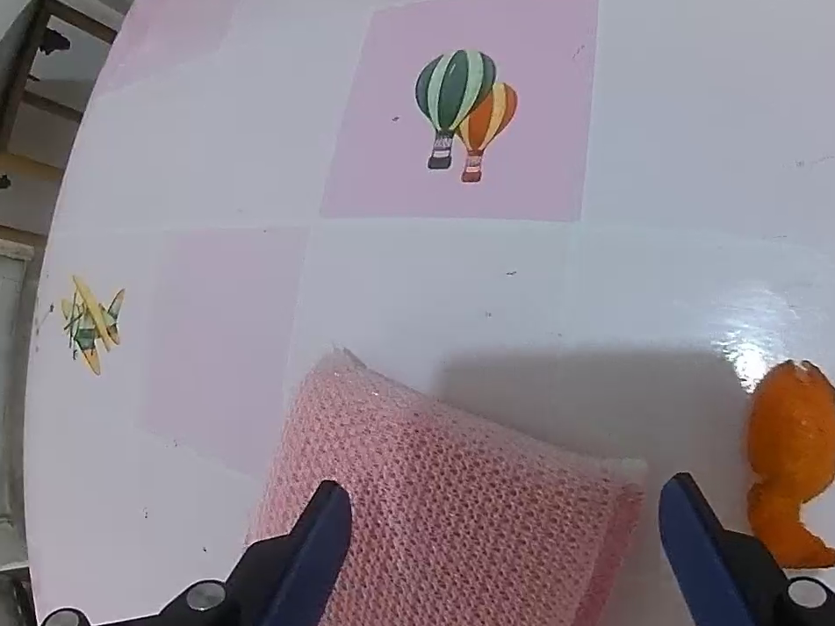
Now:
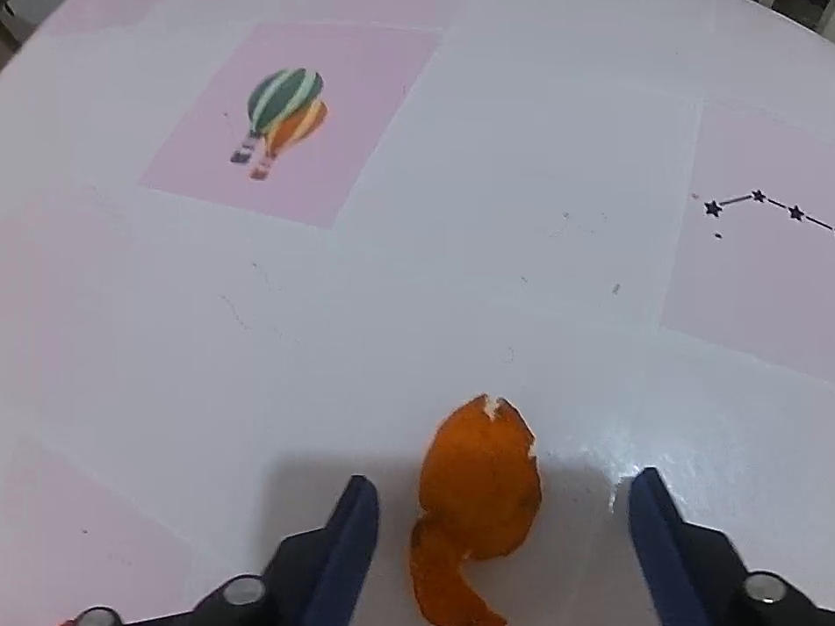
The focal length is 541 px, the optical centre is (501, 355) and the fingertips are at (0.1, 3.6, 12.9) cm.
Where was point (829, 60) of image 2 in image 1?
out of view
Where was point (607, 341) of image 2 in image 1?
out of view
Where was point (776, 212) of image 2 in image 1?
out of view
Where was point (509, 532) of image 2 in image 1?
[829, 475]
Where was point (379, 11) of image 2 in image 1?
out of view
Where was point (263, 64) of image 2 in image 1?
[409, 56]
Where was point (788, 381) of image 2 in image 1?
out of view
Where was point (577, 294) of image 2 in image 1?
[832, 243]
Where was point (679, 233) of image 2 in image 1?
out of view
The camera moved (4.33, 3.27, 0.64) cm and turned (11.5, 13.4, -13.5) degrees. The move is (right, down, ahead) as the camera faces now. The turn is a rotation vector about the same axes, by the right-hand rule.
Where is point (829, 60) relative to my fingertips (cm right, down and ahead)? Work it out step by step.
In image 1: out of view, so can't triangulate
Depth ≈ 18.4 cm
Right of the camera ≈ 14.8 cm
Down from the camera ≈ -13.3 cm
From the fingertips = (right, down, depth) - fingertips = (14.8, -13.3, 18.4) - (0.1, 3.6, 12.9) = (14.7, -16.9, 5.5) cm
Would closing now pinch that exact spot? no
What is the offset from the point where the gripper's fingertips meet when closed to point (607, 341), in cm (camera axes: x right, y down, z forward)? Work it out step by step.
In image 1: out of view, so can't triangulate
Depth ≈ 14.3 cm
Right of the camera = (x - centre x) × depth / focal length = (607 - 501) × 14.3 / 541 = 2.8 cm
Down from the camera = (y - centre y) × depth / focal length = (341 - 355) × 14.3 / 541 = -0.4 cm
From the fingertips = (right, down, depth) - fingertips = (2.8, -0.4, 14.3) - (0.1, 3.6, 12.9) = (2.7, -4.0, 1.4) cm
Would closing now pinch that exact spot? no
